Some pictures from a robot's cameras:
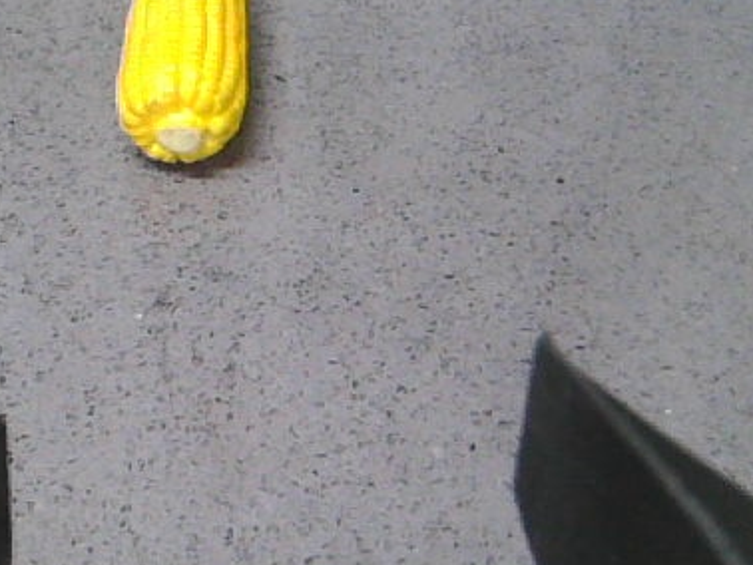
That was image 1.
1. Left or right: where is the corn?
left
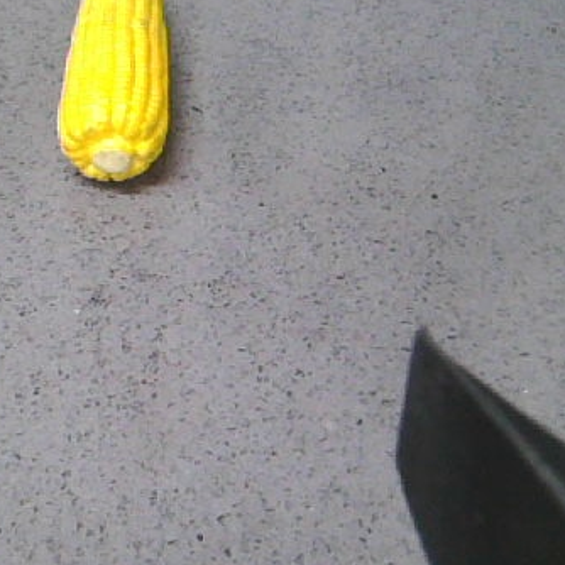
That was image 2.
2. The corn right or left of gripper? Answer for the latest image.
left
